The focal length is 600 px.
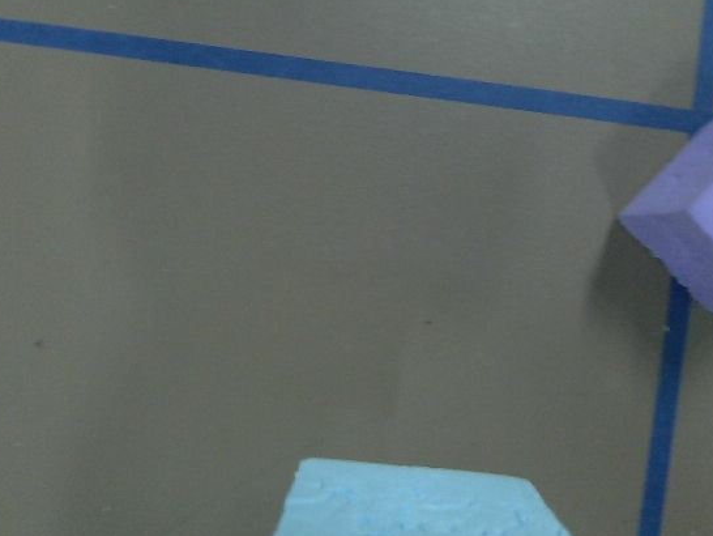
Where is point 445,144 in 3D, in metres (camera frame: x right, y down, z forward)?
(0.039, -0.054, 0.260)

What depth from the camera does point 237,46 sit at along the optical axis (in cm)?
25.9

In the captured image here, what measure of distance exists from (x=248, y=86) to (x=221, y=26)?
0.093ft

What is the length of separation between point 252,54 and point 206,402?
153 millimetres

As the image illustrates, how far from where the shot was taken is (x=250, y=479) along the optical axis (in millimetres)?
268

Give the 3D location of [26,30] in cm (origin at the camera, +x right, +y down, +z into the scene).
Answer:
(-14.3, -10.3, 25.9)

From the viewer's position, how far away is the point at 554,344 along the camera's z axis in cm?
26.4

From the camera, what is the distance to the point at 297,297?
264 mm

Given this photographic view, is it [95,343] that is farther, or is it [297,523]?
[95,343]

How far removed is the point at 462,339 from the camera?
0.869 feet

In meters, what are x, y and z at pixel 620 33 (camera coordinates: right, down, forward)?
(0.114, -0.101, 0.258)

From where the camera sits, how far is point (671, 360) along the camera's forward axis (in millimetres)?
264

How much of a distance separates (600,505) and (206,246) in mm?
208

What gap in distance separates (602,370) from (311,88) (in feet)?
0.581

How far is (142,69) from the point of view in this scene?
259mm

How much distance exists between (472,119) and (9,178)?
7.99 inches

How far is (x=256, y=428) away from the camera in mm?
267

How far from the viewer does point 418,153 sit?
0.261m

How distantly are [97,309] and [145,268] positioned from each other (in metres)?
0.028
